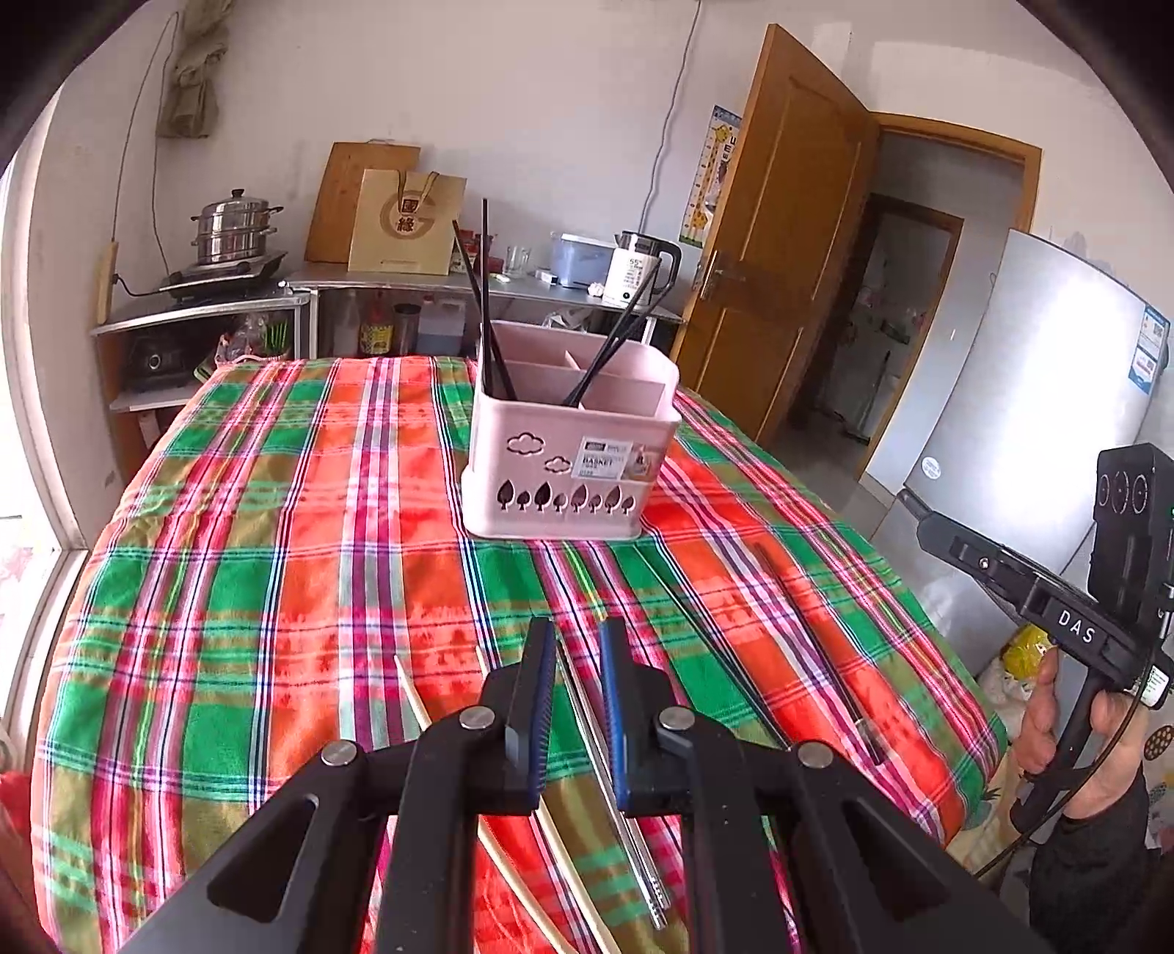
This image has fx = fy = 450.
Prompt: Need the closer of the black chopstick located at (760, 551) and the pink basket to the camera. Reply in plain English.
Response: The pink basket is in front.

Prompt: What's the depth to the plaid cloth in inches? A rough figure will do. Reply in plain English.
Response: It's 11 inches away.

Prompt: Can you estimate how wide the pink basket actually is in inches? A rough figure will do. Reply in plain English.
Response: Something like 6 inches.

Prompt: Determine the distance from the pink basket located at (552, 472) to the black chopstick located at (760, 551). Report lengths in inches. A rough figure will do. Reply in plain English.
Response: That's roughly 8 inches.

